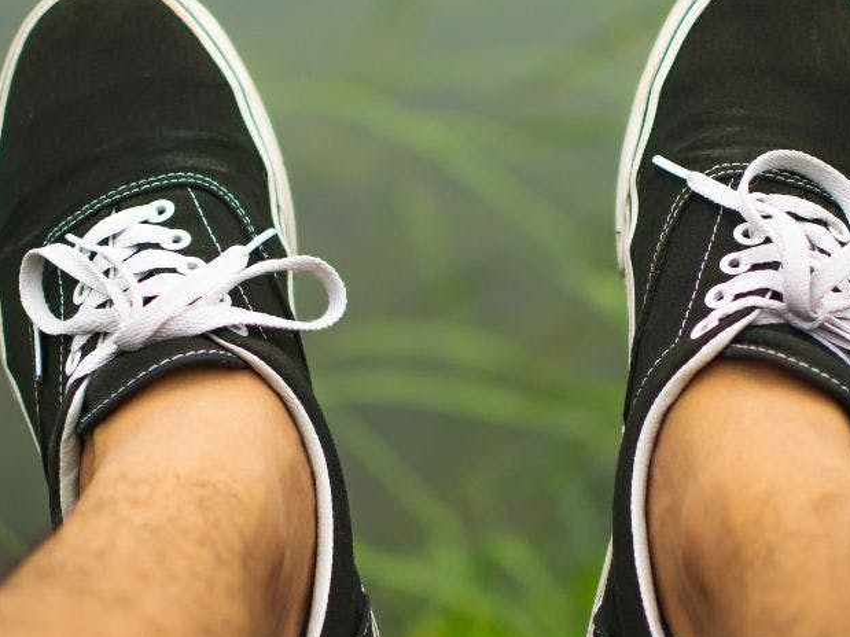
camera to the black canvas sneaker at (755,282) distance pls
I need it in m. Use a full sentence.
The black canvas sneaker at (755,282) sits 0.587 metres from the camera.
depth from camera for the white rubber sole at (628,221)
I need it in m. Use a full sentence.
From the viewpoint of this photo, the white rubber sole at (628,221) is 0.672 metres away.
Which sits further from the lens, the white shoelace at (155,288) or the point at (192,35)? Use a full sentence.
Of the point at (192,35) and the white shoelace at (155,288), the more distant from the viewpoint is the point at (192,35).
